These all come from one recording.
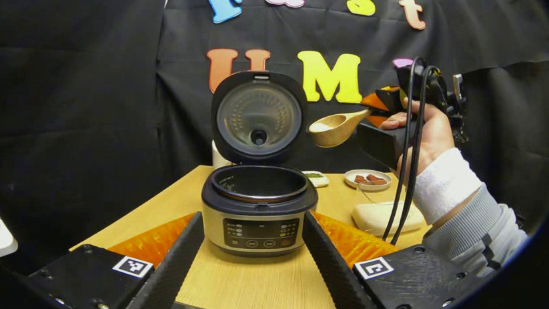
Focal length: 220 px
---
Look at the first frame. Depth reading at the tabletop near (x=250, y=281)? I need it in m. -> approximately 0.312 m
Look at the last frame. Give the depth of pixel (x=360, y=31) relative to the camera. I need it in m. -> approximately 0.936 m
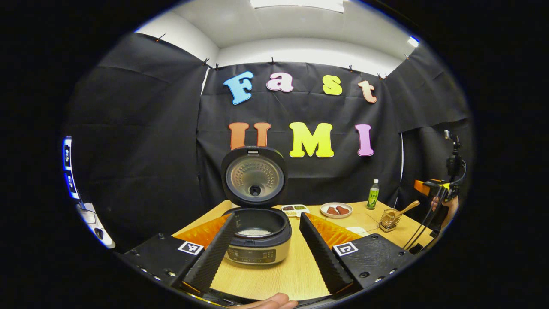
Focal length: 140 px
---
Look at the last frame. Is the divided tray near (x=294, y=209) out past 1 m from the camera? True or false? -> false
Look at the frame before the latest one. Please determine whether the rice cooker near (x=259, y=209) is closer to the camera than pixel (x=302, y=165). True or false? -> true
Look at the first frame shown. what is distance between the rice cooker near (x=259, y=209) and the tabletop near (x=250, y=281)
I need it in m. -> approximately 0.157 m
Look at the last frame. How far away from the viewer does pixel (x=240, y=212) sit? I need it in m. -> approximately 0.438 m
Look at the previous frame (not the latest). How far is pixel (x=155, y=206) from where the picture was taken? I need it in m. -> approximately 0.524 m
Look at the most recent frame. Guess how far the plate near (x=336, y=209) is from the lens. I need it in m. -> approximately 0.709 m
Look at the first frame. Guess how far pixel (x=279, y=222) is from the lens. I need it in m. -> approximately 0.341 m
